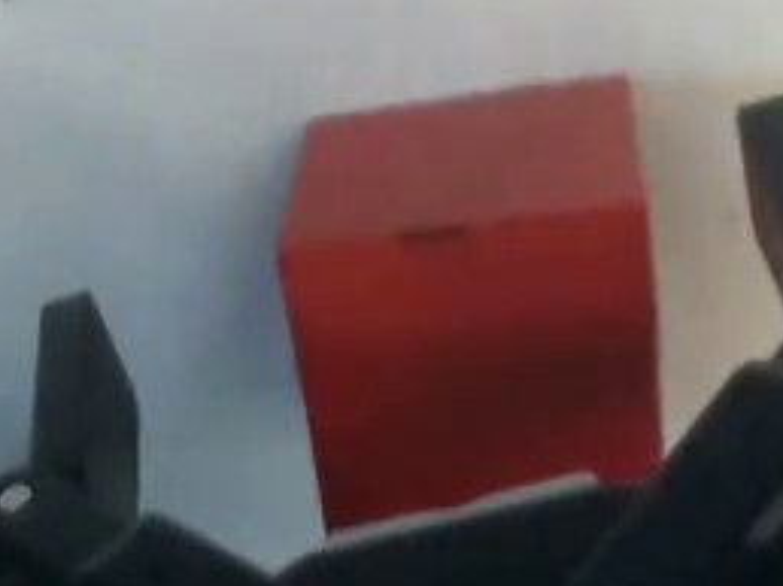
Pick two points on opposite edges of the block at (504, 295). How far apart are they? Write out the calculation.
Physical size ≈ 4.8 cm
Edges: (290, 330), (653, 271)
Size in the image = sqrt((653 - 290)^2 + (330 - 271)^2) = 368 px
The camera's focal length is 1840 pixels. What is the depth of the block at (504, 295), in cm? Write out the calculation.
Depth = focal length * physical size / size in the image = 1840 * 4.8 / 368 = 24.0 cm
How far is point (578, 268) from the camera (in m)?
0.242
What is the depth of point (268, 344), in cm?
31.1
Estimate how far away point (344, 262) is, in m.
0.246
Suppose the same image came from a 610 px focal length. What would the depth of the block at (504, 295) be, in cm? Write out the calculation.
Depth = focal length * physical size / size in the image = 610 * 4.8 / 368 = 8.0 cm
